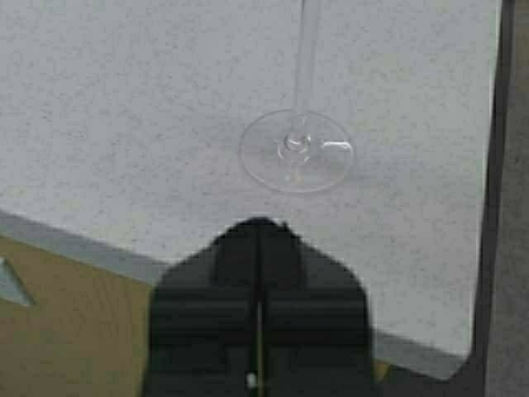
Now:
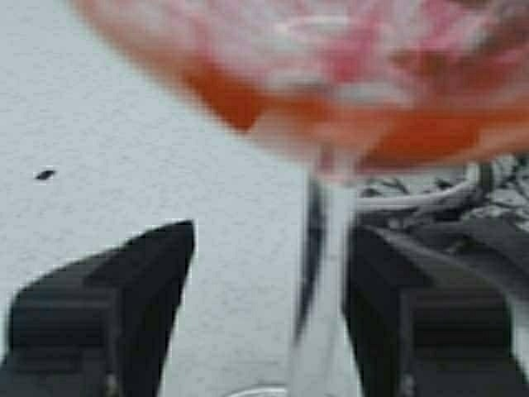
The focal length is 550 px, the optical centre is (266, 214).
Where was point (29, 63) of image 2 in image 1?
out of view
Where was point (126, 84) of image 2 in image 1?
out of view
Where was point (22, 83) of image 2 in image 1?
out of view
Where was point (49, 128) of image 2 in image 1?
out of view
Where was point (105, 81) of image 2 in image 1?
out of view
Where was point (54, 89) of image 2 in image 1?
out of view
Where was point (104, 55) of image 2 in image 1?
out of view
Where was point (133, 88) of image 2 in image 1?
out of view
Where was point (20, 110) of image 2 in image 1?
out of view
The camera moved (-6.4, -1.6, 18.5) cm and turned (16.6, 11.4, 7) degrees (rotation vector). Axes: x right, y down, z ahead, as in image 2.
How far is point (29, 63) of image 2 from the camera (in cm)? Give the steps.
Same point in image 1: out of view, so can't triangulate
Estimated depth: about 37.2 cm
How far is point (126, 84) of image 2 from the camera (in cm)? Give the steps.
Same point in image 1: out of view, so can't triangulate
Estimated depth: about 35.1 cm
